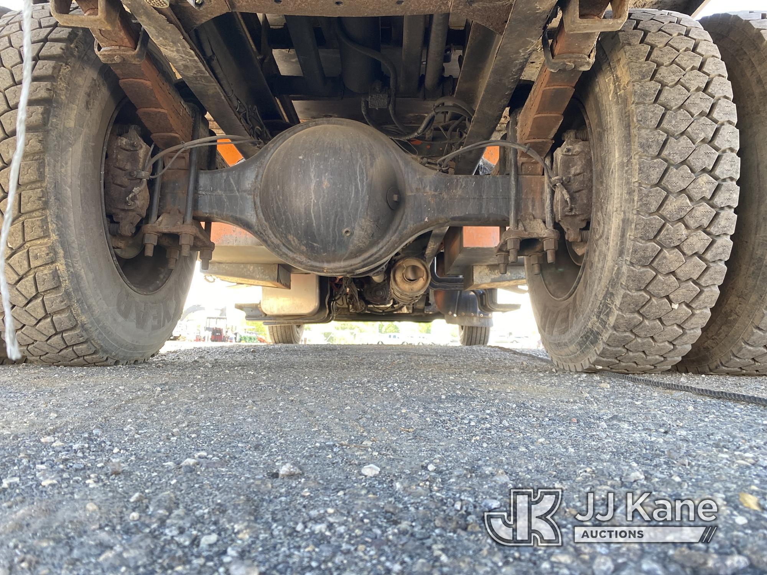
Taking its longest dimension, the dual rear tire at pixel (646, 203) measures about 0.89 metres.
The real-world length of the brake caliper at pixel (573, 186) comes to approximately 0.36 metres.
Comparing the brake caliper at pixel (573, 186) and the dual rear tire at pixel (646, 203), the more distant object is the brake caliper.
